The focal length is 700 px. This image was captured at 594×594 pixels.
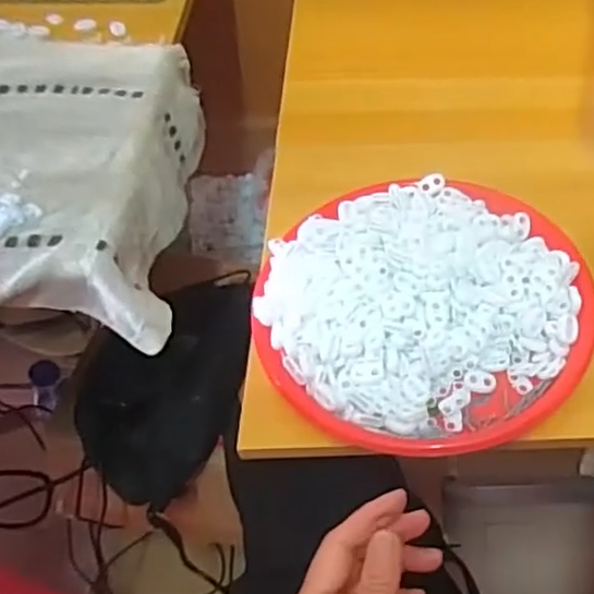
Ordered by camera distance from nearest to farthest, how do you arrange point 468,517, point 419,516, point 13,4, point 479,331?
point 419,516, point 479,331, point 13,4, point 468,517

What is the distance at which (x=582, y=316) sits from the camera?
46.7 centimetres

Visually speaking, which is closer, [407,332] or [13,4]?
[407,332]

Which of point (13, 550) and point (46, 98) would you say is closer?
point (46, 98)

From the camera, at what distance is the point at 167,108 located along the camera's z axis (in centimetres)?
71.8

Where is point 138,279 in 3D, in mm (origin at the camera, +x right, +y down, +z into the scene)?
(-127, -12, 642)

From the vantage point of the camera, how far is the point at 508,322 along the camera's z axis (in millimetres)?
475

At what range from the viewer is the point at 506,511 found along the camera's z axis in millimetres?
906

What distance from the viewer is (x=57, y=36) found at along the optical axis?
0.777m

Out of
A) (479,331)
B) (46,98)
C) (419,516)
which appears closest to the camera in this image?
(419,516)

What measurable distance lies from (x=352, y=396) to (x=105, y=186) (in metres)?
0.307

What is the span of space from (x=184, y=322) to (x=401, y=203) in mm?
337

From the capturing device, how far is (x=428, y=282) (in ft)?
1.599

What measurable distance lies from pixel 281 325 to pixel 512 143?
0.309 m

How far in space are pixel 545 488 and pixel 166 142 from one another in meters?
0.650

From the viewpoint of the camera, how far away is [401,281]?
1.596 feet

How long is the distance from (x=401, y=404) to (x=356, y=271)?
0.325 feet

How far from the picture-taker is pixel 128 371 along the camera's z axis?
2.537 ft

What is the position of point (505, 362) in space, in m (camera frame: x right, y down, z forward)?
(0.148, 0.047, 0.469)

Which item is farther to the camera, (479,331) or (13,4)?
(13,4)

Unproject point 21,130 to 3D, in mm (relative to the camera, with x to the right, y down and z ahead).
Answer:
(-232, -143, 691)

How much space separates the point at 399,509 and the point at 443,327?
14.7cm

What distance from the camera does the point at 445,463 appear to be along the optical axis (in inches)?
34.06
